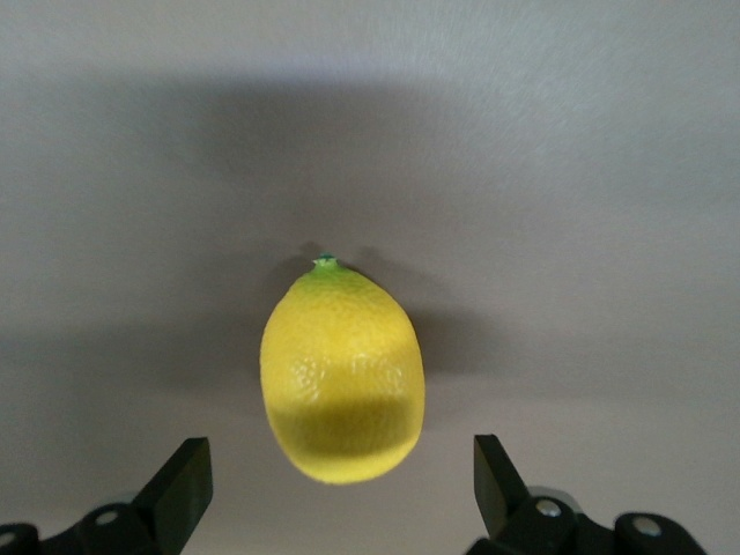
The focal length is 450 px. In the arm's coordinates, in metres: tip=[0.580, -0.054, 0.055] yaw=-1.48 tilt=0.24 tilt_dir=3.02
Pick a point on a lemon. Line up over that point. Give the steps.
Lemon: at (342, 387)
Spot straight below the gripper: (343, 442)
Gap right in the picture ~ 0.000 m
Gap up in the picture ~ 0.020 m
Picture right, in the arm's axes = (cos(yaw), sin(yaw)) = (cos(-1.48), sin(-1.48)) = (0.091, -0.996)
Picture up, in the arm's axes = (-sin(yaw), cos(yaw)) = (0.996, 0.091)
Move = gap right * picture right + gap up * picture up = 0.000 * (0.091, -0.996) + 0.020 * (0.996, 0.091) = (0.020, 0.002) m
Target = tip + move = (0.580, -0.054) + (0.020, 0.002) = (0.600, -0.052) m
Distance to move = sqrt(0.020**2 + 0.002**2) = 0.02010 m
Already lined up (within 0.02 m)? 0.02010 >= 0.02, so no
